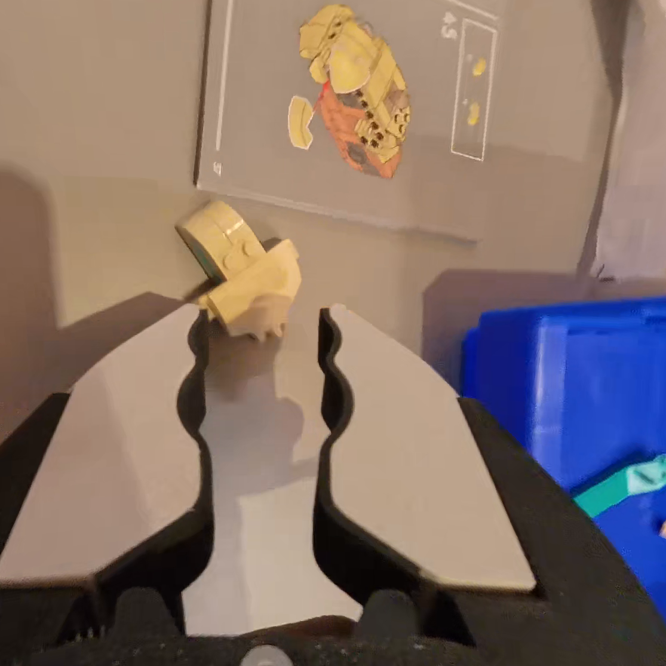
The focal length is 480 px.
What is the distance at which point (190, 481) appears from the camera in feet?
0.24

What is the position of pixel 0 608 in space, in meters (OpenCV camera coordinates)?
(-0.041, 0.034, 0.052)

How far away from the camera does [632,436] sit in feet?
0.91

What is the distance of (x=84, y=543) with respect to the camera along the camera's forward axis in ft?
0.20

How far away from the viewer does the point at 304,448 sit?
0.601ft

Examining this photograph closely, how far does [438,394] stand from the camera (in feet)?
0.33

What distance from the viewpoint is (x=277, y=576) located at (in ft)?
0.59

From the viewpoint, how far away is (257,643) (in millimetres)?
51

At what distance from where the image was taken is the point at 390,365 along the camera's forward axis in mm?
105

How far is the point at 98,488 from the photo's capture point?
0.07 metres

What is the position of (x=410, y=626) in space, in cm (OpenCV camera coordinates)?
(0.8, 3.5, 5.8)
